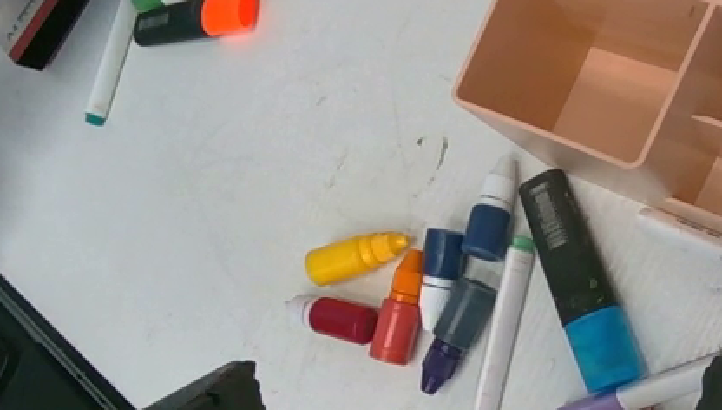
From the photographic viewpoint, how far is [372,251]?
39.4 centimetres

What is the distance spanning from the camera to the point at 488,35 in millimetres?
298

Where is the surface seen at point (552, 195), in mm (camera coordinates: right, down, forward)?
(90, -5, 344)

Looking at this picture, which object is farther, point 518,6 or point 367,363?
point 367,363

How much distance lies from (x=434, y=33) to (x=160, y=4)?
0.22 metres

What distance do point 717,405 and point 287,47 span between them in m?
0.40

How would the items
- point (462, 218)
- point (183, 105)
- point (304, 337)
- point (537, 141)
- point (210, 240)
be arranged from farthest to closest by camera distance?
point (183, 105), point (210, 240), point (304, 337), point (462, 218), point (537, 141)

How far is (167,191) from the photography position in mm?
524

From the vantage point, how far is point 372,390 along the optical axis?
0.39m

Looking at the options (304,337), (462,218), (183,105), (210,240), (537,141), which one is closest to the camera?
(537,141)

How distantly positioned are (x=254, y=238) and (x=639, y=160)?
274 millimetres

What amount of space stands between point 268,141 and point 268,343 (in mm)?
123

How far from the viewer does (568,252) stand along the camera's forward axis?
330mm

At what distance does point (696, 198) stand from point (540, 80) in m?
0.09

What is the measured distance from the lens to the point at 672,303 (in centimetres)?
31.0

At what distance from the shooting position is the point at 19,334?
58.7cm

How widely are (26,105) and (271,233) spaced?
0.951ft

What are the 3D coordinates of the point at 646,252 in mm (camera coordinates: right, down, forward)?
(129, 21, 323)

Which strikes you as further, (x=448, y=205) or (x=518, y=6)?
(x=448, y=205)

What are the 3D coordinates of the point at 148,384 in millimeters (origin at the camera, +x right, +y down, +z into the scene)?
(-134, 116, 496)

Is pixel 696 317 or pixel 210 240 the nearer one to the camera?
pixel 696 317

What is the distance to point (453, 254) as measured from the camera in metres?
0.37

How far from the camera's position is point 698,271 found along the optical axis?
0.31m
